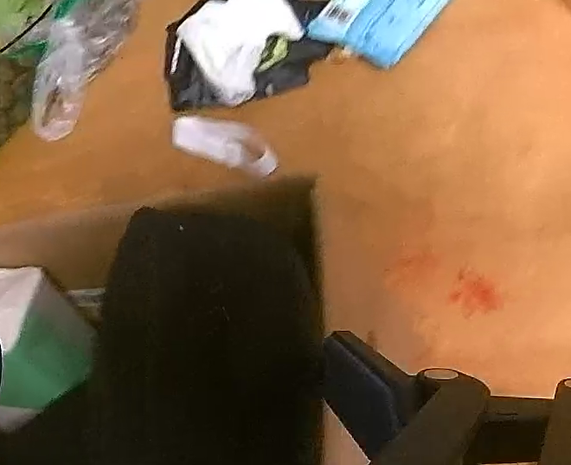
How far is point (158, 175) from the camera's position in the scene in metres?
0.461

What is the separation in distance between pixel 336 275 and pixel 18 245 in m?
0.147

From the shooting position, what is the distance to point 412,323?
349mm

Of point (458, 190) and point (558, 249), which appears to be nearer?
point (558, 249)

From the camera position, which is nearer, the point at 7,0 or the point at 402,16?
the point at 402,16

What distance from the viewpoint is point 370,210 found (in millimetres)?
389

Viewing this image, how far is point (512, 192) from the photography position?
36.0 centimetres

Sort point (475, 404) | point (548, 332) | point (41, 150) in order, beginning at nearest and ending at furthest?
point (475, 404) < point (548, 332) < point (41, 150)

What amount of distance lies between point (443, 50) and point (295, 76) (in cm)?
10.6

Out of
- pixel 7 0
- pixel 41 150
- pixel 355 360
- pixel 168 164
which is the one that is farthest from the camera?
pixel 7 0

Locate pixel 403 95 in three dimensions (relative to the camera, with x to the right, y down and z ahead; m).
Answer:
(0.079, -0.088, 0.416)

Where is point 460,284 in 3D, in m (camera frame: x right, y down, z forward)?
(0.097, 0.029, 0.349)

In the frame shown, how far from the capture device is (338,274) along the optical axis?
0.199m

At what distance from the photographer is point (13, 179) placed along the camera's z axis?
0.523 meters

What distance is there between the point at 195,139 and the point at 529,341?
0.853 feet

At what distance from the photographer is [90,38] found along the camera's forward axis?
546 mm

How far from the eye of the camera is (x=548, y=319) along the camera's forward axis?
1.054 feet

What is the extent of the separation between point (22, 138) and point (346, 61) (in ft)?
0.972

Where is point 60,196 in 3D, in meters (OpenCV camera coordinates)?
(-0.177, -0.028, 0.491)

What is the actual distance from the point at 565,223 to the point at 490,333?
0.074 m

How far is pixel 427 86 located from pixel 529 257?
136mm

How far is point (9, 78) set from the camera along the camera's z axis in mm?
537
